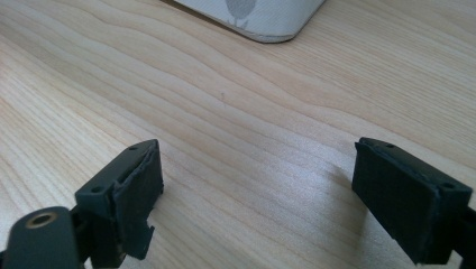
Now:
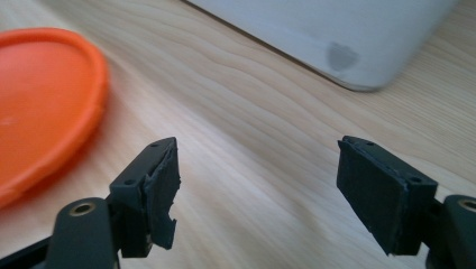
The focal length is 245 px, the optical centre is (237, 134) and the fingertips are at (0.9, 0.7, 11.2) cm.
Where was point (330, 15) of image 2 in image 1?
out of view
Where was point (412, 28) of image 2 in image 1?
out of view
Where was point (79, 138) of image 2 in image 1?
out of view
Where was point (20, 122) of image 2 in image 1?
out of view
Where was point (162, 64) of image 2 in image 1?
[37, 28]
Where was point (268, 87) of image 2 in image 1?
[167, 46]
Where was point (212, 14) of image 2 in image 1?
out of view
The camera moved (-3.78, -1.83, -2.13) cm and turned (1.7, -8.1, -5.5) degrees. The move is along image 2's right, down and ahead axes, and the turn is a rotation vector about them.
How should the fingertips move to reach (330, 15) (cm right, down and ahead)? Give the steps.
Same point in image 1: out of view, so can't triangulate
Depth by eye ~ 13.4 cm
Right of the camera = (x - centre x) * depth / focal length = (330 - 237) * 13.4 / 245 = 5.1 cm
Down from the camera = (y - centre y) * depth / focal length = (15 - 134) * 13.4 / 245 = -6.5 cm
Offset = (right, down, depth) - fingertips = (5.1, -6.5, 13.4) - (0.9, 0.7, 11.2) = (4.2, -7.2, 2.2) cm
Is that point where the fingertips would close? no
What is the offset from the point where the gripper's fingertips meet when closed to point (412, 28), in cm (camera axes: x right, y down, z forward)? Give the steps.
Same point in image 1: out of view, so can't triangulate
Depth by eye ~ 12.0 cm
Right of the camera ~ 8.7 cm
Down from the camera ~ -5.3 cm
Offset = (right, down, depth) - fingertips = (8.7, -5.3, 12.0) - (0.9, 0.7, 11.2) = (7.8, -6.0, 0.8) cm
Is that point where the fingertips would close? no
